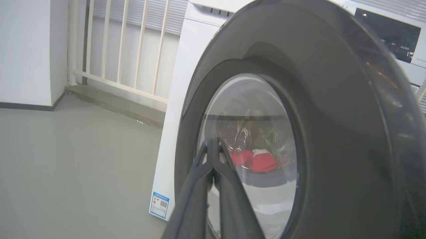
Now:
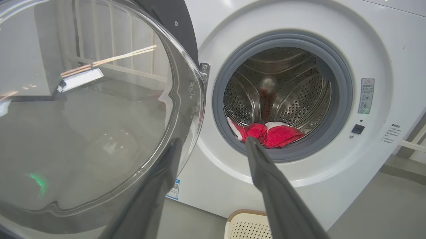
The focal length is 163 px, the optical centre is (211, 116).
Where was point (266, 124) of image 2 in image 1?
[253, 151]
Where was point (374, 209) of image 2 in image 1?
out of view
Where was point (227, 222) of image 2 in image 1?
out of view
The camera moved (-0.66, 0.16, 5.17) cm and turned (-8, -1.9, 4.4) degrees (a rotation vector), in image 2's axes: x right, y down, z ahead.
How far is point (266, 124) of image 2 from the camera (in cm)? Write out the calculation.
Same point in image 1: (253, 151)
Lens distortion: small
With the camera's turn undone = (253, 151) rotated by (8, 1.9, -4.4) degrees = (260, 124)
Disparity in x = 260 - 266 = -6 px, too small to triangulate
Depth ≈ 54.5 cm
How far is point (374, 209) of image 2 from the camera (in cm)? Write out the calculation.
Same point in image 1: out of view, so can't triangulate
Depth ≈ 76.8 cm
